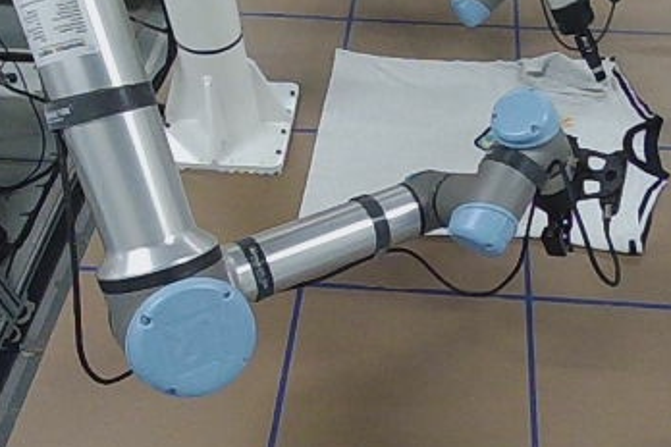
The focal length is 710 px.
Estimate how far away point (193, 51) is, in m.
1.28
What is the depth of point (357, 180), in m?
1.42
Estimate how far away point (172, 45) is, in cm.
130.7
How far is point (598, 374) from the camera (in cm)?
115.2
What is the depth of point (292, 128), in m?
1.47
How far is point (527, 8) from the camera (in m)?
1.75
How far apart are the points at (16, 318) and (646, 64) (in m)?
1.88
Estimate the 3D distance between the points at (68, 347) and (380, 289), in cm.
52.9
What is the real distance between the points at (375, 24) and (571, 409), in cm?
107.6
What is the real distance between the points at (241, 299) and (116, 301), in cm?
11.1
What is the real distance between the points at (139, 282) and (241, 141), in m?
0.88
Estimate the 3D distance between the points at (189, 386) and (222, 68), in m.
0.84
